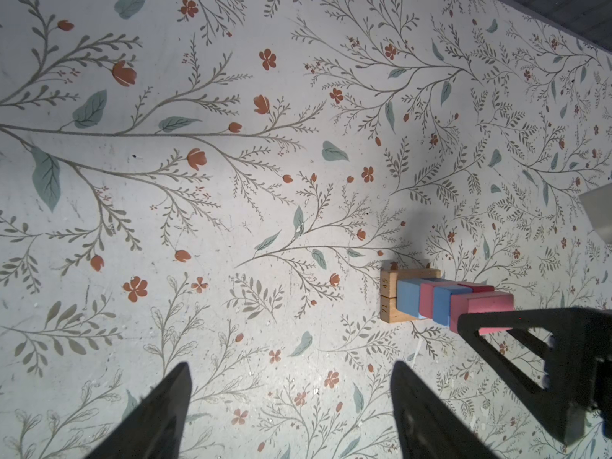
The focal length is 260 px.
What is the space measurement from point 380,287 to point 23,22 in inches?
13.85

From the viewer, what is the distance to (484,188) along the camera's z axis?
1.193ft

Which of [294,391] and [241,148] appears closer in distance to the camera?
[241,148]

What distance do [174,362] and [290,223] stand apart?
0.475ft

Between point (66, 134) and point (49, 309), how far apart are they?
11.4 centimetres

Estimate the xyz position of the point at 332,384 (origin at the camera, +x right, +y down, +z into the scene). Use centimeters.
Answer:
(2.6, 14.6, 26.3)

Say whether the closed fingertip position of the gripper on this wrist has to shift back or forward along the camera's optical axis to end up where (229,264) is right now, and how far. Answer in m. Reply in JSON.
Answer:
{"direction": "forward", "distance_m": 0.125}

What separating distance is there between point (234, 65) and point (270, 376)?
0.26 meters

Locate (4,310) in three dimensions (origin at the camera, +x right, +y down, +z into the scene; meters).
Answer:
(-0.198, 0.049, 0.156)

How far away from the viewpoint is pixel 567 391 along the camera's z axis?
0.15 m

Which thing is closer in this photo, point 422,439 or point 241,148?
point 422,439

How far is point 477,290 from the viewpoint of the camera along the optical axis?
0.24 meters

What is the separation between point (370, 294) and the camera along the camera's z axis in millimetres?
283

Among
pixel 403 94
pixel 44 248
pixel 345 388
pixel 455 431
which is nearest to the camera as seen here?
pixel 455 431

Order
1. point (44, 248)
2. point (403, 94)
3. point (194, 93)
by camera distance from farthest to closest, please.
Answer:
point (403, 94) → point (194, 93) → point (44, 248)

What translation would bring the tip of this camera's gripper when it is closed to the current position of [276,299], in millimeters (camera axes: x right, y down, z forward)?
(-21, 10, 143)

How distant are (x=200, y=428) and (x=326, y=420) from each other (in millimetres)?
122

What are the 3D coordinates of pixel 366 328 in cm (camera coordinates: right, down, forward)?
(6.4, 9.9, 28.1)

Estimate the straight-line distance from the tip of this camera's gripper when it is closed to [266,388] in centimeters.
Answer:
16.6

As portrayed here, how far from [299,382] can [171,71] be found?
27.8 cm

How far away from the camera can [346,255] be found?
270mm

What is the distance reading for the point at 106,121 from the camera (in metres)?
0.18

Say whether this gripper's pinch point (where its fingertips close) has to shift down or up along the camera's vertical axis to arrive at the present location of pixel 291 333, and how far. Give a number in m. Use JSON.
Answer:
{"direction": "down", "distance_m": 0.041}

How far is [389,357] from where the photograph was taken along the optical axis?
29.4 centimetres

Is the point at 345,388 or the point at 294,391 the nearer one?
the point at 294,391

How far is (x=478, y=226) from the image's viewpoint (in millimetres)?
359

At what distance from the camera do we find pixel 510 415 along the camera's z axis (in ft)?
1.28
